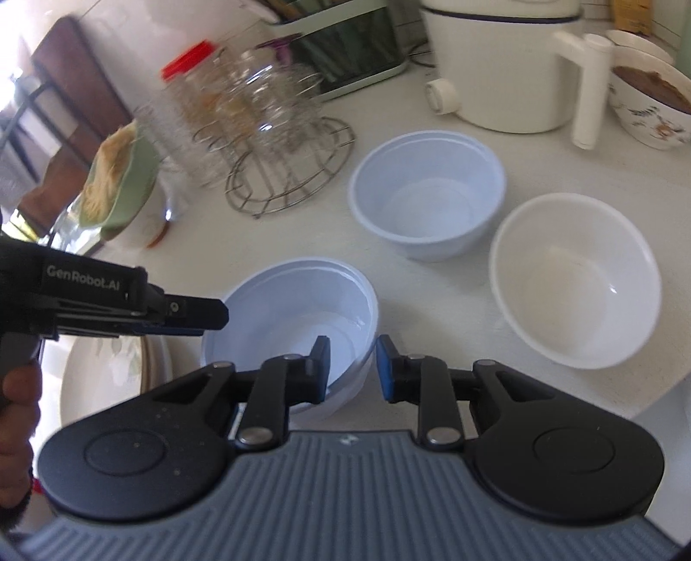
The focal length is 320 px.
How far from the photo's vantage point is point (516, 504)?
36 mm

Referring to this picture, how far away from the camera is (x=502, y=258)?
6.91 inches

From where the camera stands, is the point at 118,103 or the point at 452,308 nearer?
the point at 452,308

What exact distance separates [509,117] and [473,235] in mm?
152

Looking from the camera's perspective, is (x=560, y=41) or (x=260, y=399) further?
(x=560, y=41)

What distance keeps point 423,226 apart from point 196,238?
0.251 metres

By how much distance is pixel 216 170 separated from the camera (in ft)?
1.202

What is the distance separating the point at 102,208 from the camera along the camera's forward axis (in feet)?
0.934

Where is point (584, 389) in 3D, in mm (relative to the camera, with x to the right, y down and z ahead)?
(140, 70, 145)

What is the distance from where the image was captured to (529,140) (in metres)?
0.255

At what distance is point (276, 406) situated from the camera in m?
0.067

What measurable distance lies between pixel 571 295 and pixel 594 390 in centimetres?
6.6

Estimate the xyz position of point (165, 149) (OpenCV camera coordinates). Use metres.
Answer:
(-0.231, -0.153, 0.327)

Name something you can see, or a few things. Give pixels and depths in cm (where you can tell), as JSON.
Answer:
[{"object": "patterned bowl", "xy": [648, 111]}, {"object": "leaf-patterned plate", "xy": [108, 371], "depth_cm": 26.1}, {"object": "white cooker", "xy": [505, 73], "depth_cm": 21.2}, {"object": "cream-white bowl", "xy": [574, 280], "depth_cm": 18.1}, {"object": "bluish-white plastic bowl", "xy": [293, 302], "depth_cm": 18.9}]

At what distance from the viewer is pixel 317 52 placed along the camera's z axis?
0.334 meters

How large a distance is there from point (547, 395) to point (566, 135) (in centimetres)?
29.5

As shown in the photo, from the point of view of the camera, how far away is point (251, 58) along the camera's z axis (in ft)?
0.967

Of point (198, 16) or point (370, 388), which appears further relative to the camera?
point (198, 16)
